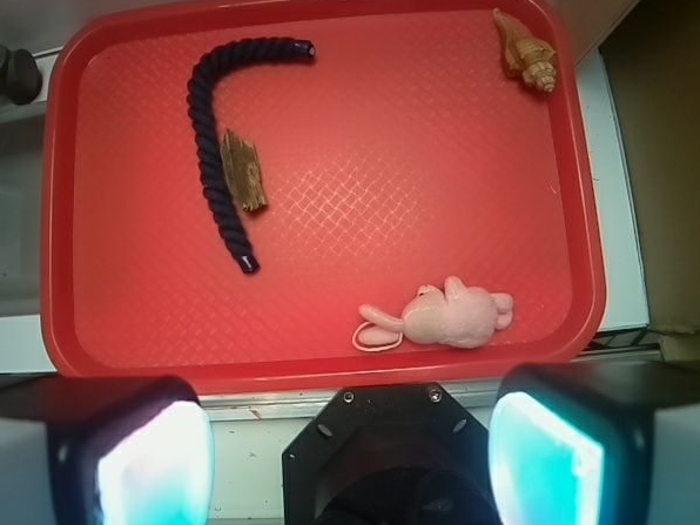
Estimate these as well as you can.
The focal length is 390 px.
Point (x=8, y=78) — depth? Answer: Approximately 288 millimetres.
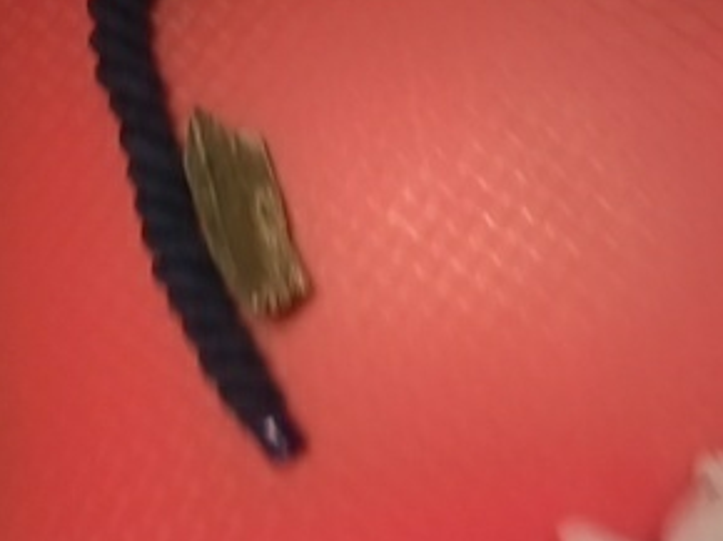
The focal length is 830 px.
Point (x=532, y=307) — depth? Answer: Approximately 254 millimetres.
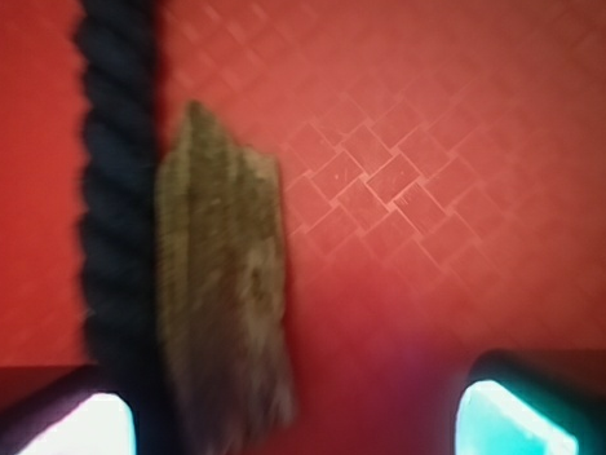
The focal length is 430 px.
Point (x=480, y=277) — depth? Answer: Approximately 95 millimetres.
